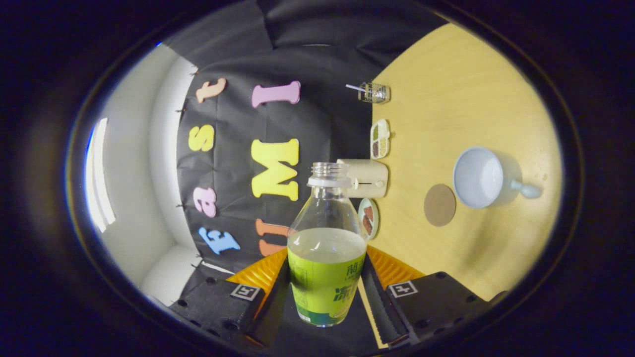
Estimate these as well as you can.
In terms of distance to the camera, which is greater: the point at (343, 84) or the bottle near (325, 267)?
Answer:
The point at (343, 84)
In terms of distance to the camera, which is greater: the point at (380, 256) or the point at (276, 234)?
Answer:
The point at (276, 234)
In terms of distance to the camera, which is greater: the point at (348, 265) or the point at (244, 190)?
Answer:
The point at (244, 190)
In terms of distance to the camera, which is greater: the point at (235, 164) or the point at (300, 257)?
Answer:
The point at (235, 164)
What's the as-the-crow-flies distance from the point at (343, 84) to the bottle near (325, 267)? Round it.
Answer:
~0.88 m
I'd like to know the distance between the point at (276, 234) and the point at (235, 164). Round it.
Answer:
~0.56 m
